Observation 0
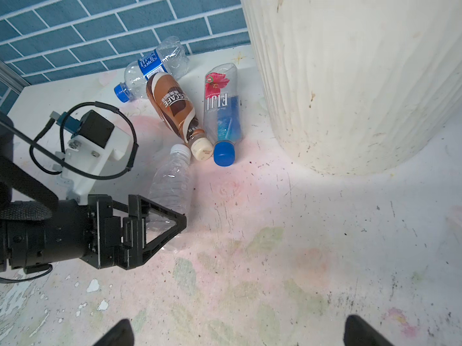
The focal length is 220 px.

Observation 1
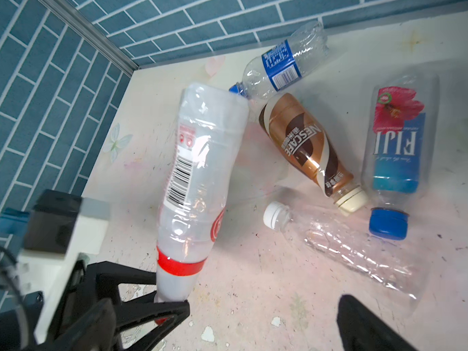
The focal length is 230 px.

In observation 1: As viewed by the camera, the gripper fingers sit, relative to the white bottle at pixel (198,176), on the right.
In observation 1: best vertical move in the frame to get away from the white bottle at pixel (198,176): down
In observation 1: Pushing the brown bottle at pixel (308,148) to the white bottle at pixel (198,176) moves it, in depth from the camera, closer
